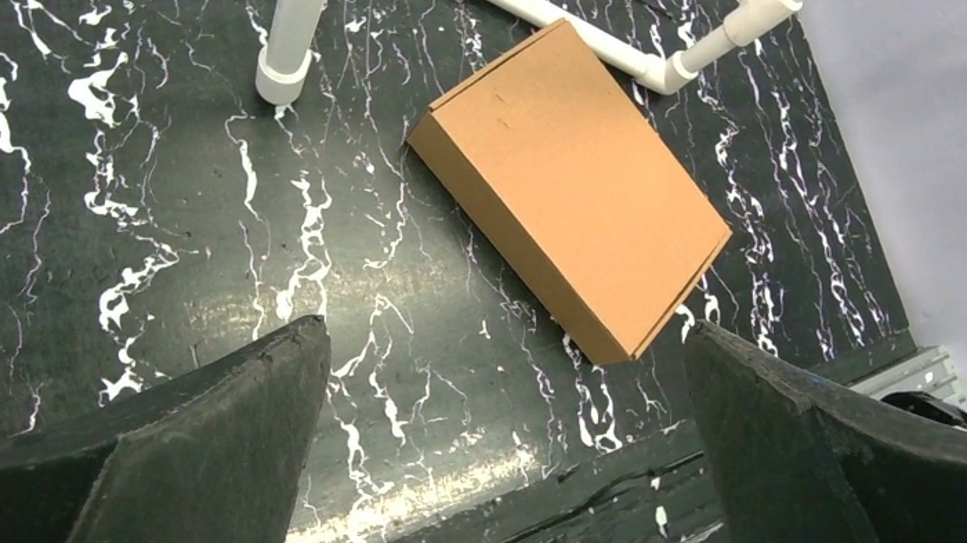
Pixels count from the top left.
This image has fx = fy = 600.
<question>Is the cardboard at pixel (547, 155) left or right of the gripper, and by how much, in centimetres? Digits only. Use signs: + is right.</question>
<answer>+3.0</answer>
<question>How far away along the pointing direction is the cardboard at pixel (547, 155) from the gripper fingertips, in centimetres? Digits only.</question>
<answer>30.4</answer>
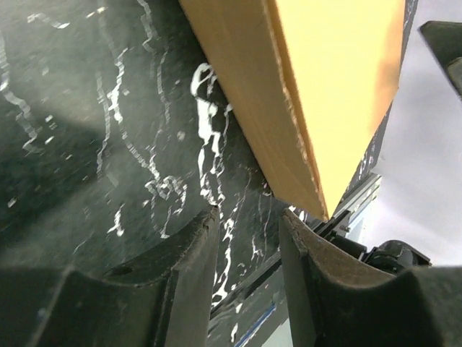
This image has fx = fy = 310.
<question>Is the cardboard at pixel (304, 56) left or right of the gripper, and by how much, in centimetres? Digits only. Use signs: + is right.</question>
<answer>+2.9</answer>
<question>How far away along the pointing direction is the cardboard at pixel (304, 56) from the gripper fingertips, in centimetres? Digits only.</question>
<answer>6.8</answer>
